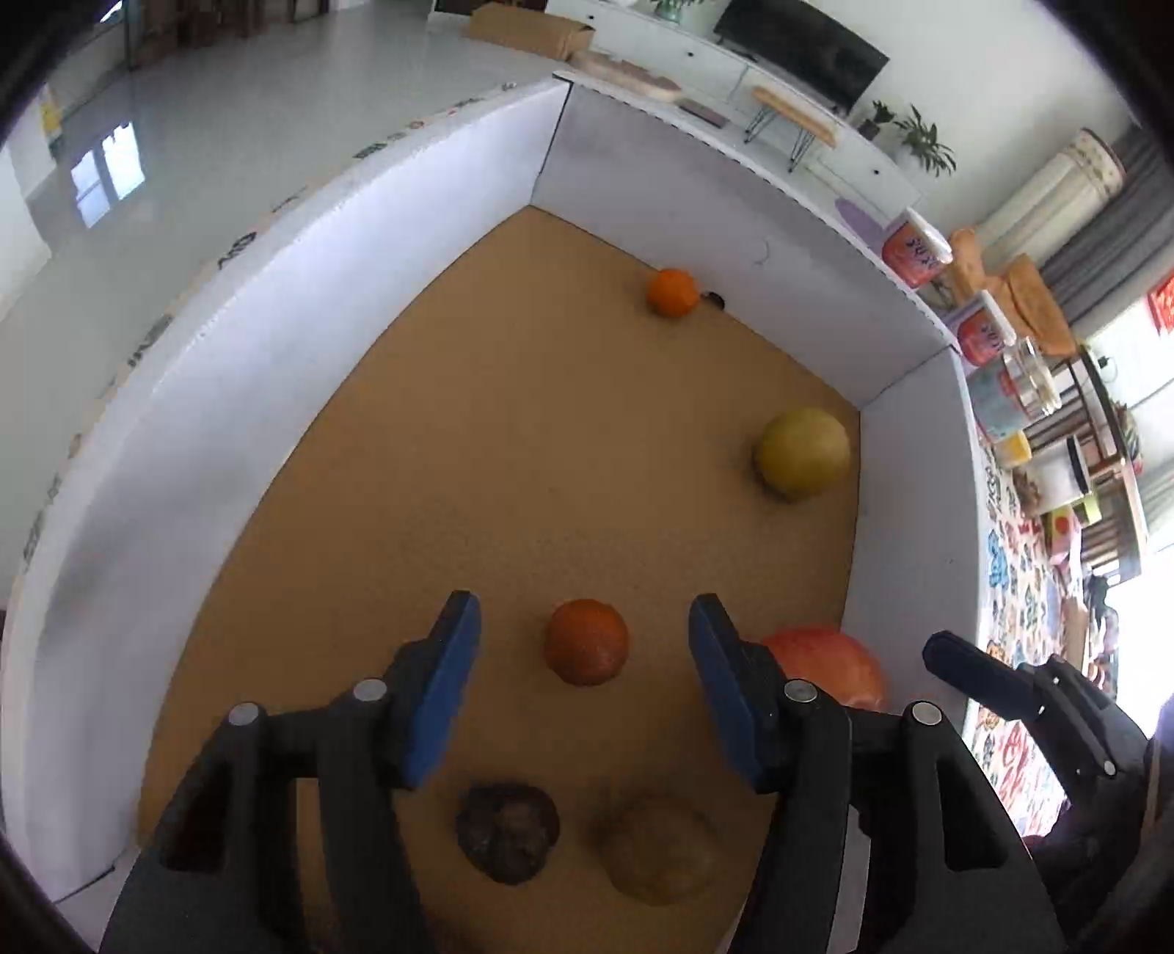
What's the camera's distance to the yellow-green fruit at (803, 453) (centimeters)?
21.1 centimeters.
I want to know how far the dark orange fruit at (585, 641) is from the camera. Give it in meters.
0.148 meters.
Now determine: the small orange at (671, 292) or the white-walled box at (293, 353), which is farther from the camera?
The small orange.
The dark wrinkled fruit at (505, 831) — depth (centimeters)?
12.4 centimeters.
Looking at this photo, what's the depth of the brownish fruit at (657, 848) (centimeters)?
12.5 centimeters.
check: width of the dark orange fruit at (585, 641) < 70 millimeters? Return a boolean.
True
